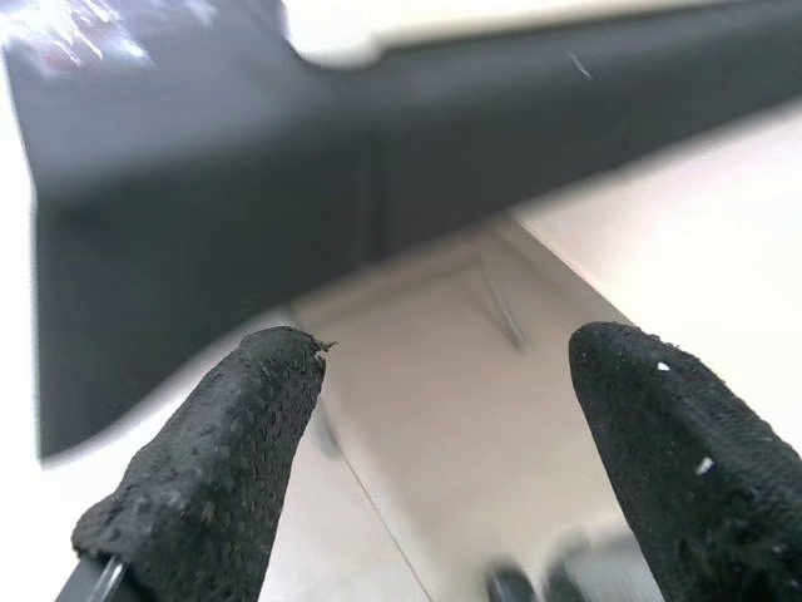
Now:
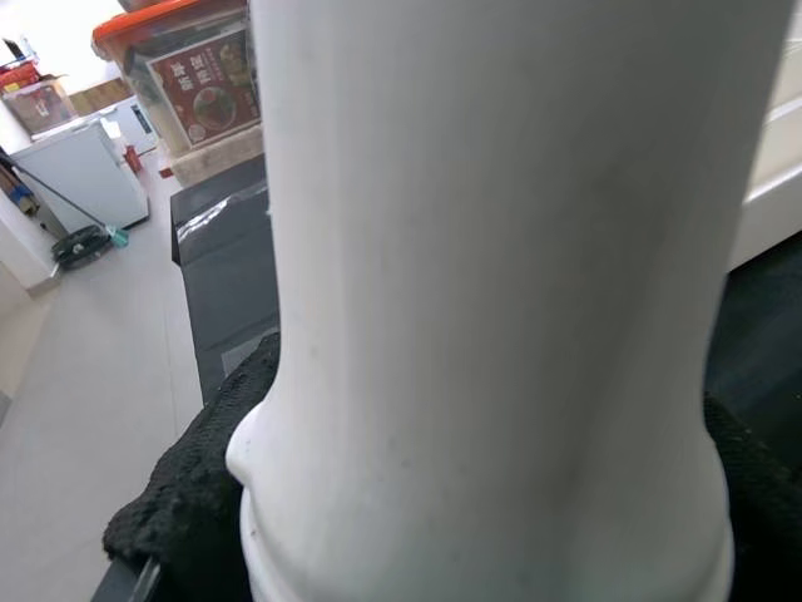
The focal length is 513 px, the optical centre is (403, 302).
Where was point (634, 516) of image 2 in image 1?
out of view
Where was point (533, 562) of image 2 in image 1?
out of view
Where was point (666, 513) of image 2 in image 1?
out of view
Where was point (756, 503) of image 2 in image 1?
out of view
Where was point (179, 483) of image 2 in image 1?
on the gripper
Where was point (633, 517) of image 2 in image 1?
out of view
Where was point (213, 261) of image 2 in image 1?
out of view
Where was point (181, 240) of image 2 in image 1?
out of view
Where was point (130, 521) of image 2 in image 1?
on the gripper
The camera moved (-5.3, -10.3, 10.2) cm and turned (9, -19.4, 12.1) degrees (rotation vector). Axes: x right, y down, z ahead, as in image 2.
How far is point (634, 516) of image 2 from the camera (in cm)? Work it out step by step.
Match in image 1: out of view, so can't triangulate
Estimated depth ≈ 6.0 cm
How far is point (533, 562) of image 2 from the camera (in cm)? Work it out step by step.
Match in image 1: out of view, so can't triangulate
Estimated depth ≈ 5.6 cm
